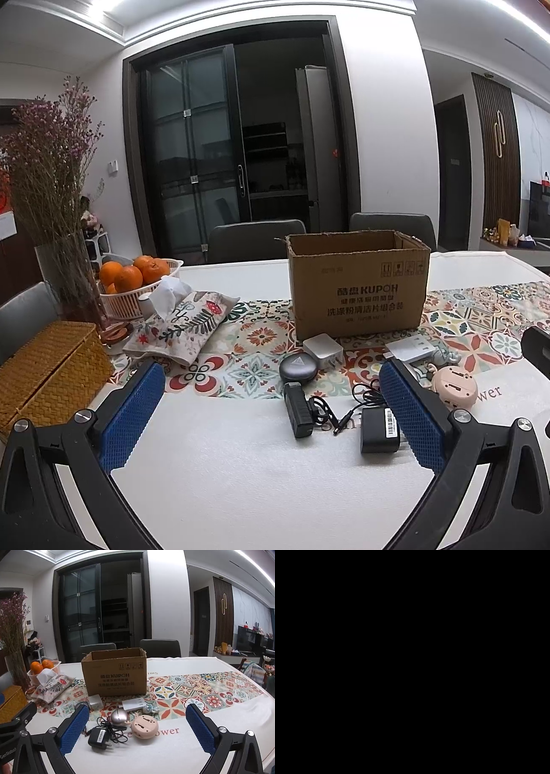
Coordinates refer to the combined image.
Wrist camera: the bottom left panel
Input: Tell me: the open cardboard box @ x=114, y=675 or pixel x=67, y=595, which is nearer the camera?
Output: the open cardboard box @ x=114, y=675
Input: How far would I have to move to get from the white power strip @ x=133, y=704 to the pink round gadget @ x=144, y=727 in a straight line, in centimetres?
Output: 11.7 cm
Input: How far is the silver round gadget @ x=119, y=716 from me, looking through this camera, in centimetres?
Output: 29.6 cm
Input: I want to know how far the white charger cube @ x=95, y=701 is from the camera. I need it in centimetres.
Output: 37.2 cm
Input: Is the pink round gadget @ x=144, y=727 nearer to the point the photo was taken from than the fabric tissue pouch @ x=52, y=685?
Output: yes
